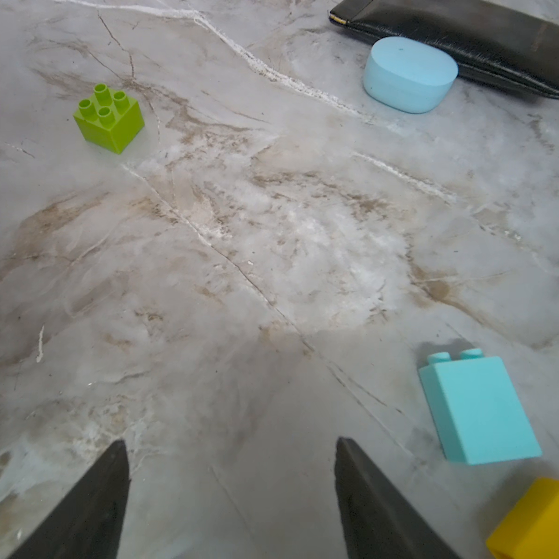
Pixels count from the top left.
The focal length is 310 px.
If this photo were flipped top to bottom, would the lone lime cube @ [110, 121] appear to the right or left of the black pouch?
Left
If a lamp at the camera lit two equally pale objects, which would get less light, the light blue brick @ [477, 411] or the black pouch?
The black pouch
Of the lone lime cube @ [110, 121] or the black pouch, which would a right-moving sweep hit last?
The black pouch
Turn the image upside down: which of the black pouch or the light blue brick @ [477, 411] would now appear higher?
The light blue brick
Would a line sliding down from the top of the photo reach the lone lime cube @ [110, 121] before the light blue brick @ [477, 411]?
Yes
